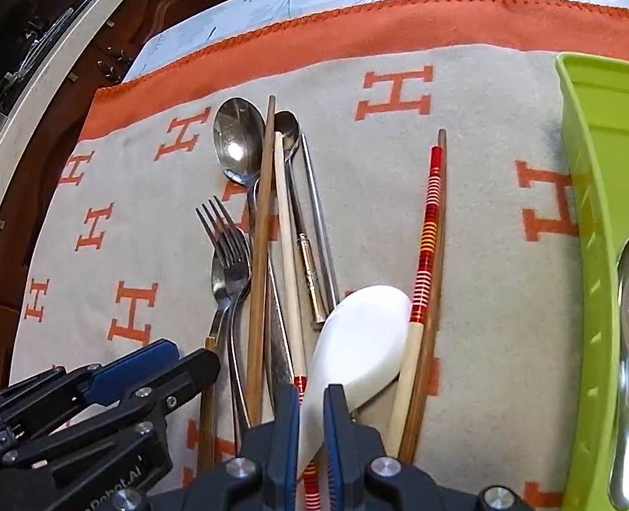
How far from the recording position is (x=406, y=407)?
12.9 centimetres

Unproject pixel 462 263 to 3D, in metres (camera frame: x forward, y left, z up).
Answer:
(0.151, -0.064, -0.002)

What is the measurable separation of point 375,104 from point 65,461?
0.223m

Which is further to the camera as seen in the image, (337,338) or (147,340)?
(147,340)

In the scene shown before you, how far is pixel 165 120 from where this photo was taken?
0.290 metres

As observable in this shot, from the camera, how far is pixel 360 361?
0.449ft

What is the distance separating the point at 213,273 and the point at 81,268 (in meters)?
0.153

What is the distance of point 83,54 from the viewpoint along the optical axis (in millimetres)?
400

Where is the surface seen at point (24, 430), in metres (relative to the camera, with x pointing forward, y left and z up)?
(0.108, 0.125, -0.070)

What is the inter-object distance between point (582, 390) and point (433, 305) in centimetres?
7.3

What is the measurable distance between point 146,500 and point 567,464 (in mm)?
146

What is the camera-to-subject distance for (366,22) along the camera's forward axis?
0.237m

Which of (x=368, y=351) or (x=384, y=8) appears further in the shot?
(x=384, y=8)

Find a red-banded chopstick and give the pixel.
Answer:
(429,233)

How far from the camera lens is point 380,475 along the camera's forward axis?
71 mm

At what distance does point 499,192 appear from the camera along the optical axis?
0.156 meters

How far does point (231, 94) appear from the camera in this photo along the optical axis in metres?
0.262

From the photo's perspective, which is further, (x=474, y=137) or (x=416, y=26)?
(x=416, y=26)
